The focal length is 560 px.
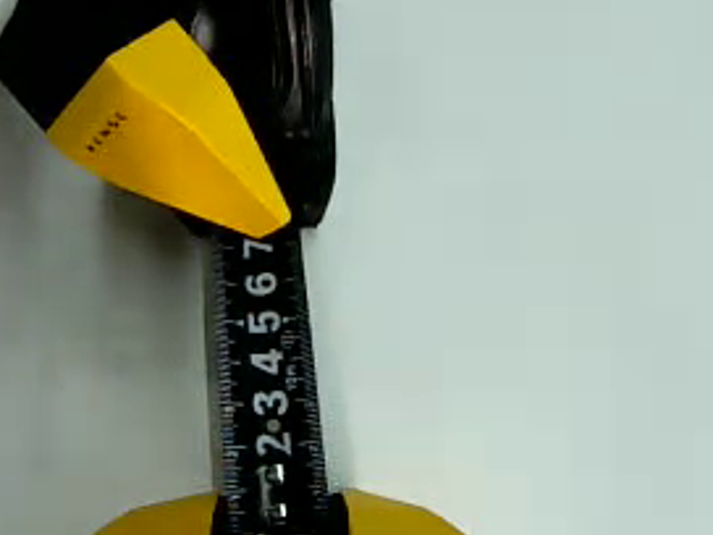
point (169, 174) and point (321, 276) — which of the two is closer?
point (169, 174)

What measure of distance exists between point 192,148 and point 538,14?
6.14 inches

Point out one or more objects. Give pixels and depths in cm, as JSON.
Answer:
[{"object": "blade", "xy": [268, 381], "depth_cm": 11.9}]

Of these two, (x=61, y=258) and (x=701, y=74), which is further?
(x=701, y=74)

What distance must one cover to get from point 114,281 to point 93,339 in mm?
18

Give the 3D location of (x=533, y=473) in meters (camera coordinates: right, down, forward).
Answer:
(0.048, 0.055, 0.135)

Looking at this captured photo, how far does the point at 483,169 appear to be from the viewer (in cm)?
16.5

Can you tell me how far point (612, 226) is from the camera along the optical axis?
0.529ft

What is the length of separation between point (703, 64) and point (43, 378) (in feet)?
0.88

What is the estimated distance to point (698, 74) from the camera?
18.9cm

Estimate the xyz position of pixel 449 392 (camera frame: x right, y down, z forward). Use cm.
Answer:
(2.5, 3.3, 14.2)

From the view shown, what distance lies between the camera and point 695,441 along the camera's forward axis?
0.455 feet

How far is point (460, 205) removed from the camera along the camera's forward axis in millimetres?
161

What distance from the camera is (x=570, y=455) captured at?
0.14m

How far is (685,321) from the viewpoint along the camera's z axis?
152 mm

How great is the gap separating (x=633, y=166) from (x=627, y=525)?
11.3 cm

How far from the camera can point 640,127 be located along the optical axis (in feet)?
0.58
